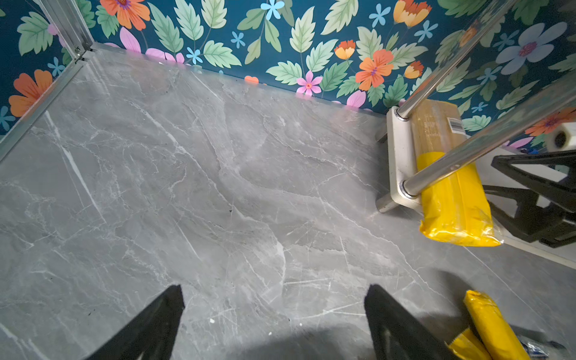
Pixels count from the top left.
Prompt: How far left or right should I steer the arm to line up with the yellow spaghetti bag located at x=502, y=344 in centimeters?
Response: Right by 27.7 cm

Prompt: Gripper-frame vertical error to the yellow spaghetti bag located at x=502, y=344 in centimeters?
Response: Down by 19.2 cm

Prompt: Does the TCP fall short of the yellow spaghetti bag located at x=502, y=344 after 10 cm along its heading?
Response: No

